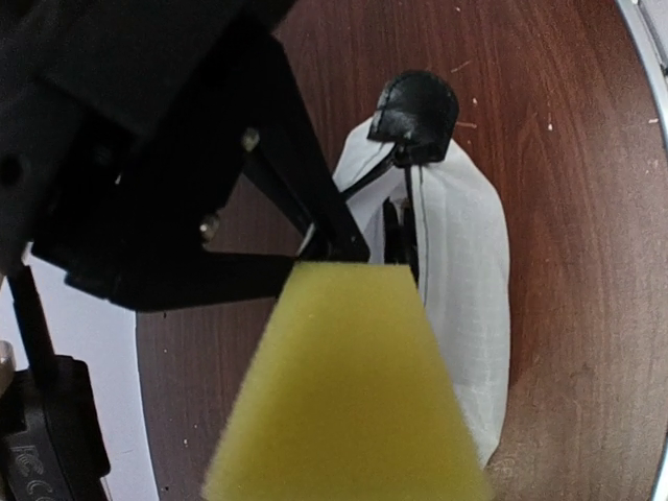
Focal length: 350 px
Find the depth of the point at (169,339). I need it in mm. 455 mm
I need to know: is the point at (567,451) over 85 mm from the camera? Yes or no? Yes
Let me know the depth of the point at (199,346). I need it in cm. 40.1 cm
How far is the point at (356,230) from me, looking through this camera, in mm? 111 mm
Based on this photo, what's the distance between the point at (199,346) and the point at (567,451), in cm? 39.4 cm
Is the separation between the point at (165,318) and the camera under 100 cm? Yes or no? Yes
